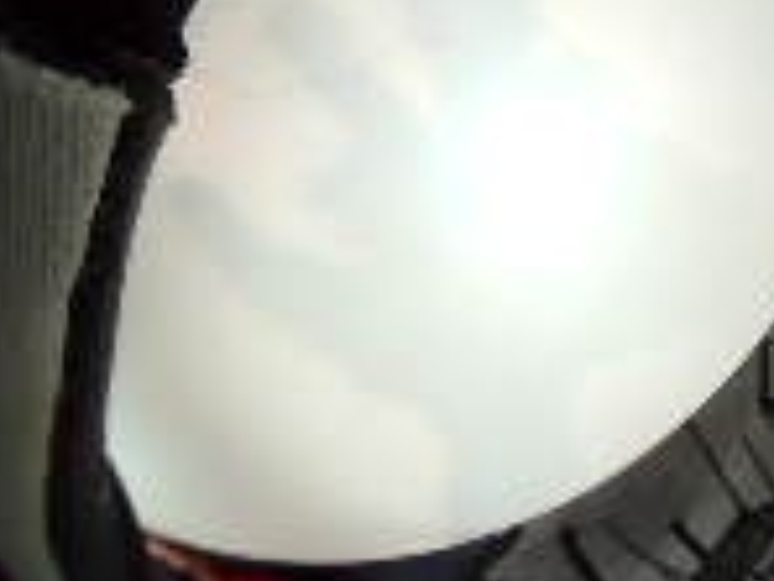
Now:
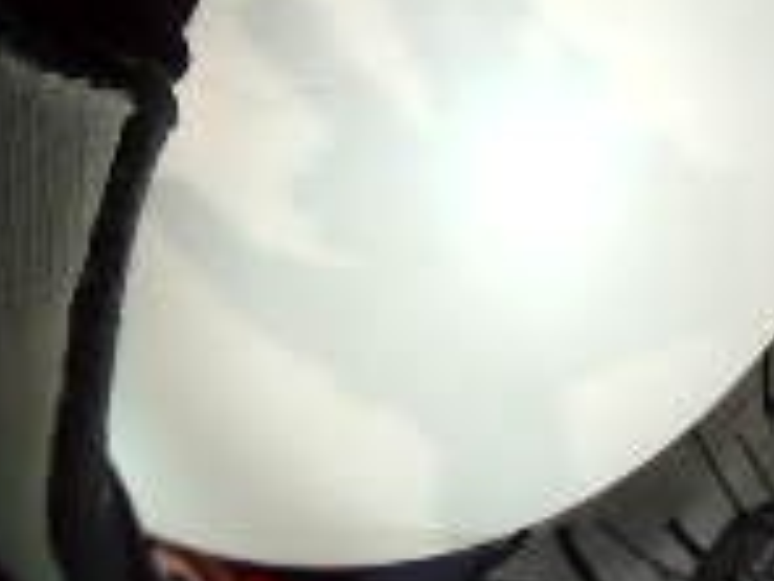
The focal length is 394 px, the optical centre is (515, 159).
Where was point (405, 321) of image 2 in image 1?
[390, 320]
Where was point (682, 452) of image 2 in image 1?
[682, 451]
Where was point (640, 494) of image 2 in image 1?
[642, 493]
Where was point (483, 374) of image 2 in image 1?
[468, 372]
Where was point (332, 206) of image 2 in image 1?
[318, 209]
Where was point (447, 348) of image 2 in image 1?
[431, 346]
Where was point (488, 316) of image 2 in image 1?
[472, 315]
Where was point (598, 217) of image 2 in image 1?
[581, 218]
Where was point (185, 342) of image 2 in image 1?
[180, 340]
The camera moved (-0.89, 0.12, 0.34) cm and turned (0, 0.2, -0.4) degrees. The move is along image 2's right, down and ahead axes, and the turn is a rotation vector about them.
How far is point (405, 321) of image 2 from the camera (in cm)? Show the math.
In image 1: (390, 320)
Lens distortion: too large to triangulate
Depth by eye ≈ 16.0 cm
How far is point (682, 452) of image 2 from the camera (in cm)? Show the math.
In image 1: (682, 451)
Lens distortion: too large to triangulate
Depth by eye ≈ 146.4 cm
